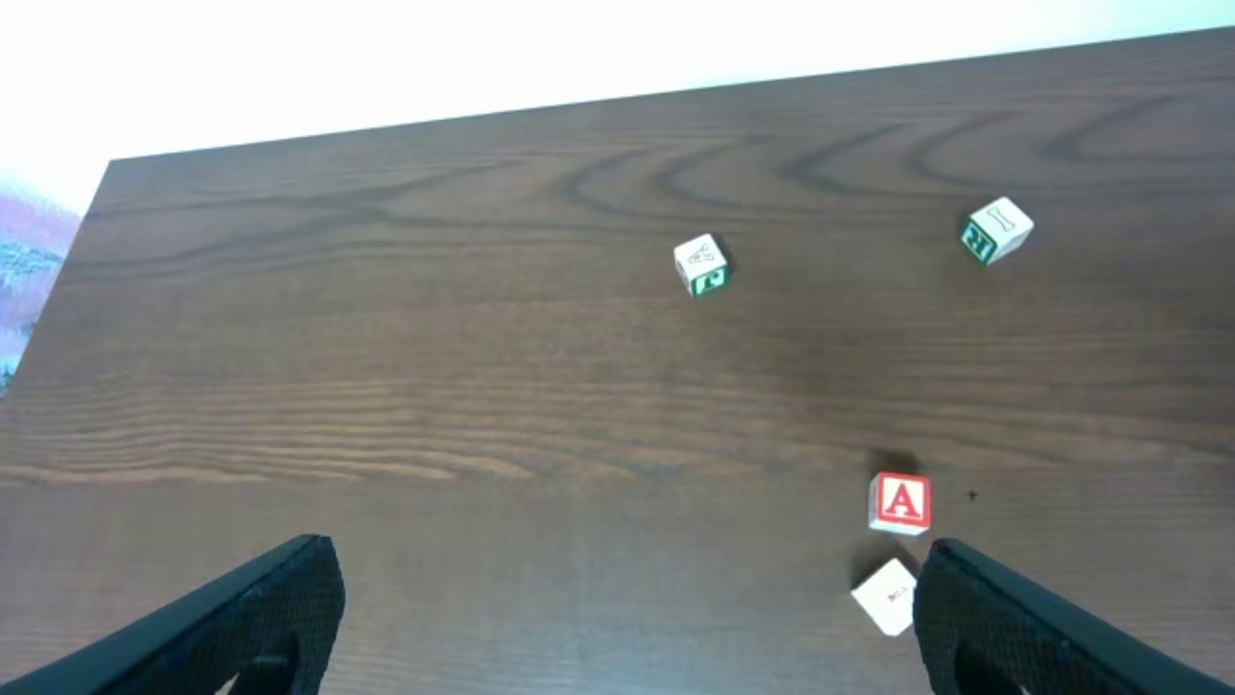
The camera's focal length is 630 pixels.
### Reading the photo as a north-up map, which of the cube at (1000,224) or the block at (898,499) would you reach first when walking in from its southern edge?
The block

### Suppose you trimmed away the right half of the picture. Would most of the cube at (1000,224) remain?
No

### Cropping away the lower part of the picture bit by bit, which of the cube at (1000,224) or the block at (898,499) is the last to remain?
The cube

